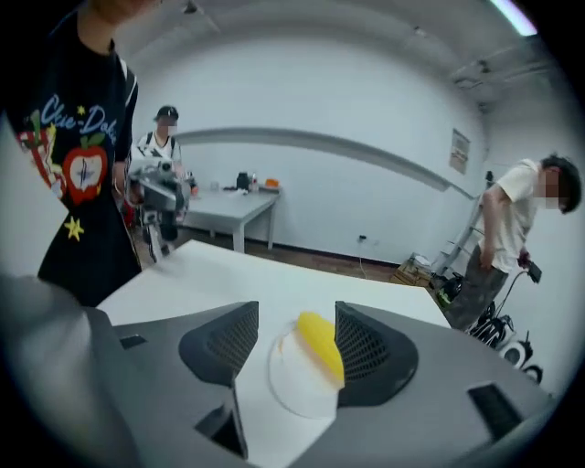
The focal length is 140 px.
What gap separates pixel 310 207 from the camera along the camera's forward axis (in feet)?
5.603

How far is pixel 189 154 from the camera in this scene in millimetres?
1510

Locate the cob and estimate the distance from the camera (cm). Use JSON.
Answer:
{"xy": [318, 345], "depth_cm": 18.6}

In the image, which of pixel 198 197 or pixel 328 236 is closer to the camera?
pixel 198 197

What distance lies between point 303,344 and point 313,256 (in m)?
1.781

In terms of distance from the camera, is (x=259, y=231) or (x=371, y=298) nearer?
(x=371, y=298)

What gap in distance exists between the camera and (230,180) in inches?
64.79

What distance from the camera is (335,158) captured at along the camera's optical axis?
1.434m

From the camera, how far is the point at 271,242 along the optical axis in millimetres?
1925

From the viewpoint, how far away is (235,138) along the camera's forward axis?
1.417 m

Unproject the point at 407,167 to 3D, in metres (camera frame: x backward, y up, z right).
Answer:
(-1.340, 0.821, 1.424)

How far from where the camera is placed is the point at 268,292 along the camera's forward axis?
0.311m

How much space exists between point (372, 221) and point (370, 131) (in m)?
1.101

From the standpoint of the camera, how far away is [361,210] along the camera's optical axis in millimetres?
1646

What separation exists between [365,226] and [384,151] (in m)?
0.953

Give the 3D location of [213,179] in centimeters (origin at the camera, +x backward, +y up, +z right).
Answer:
(-165.5, 73.0, -107.8)

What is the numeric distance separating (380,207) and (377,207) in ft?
0.138
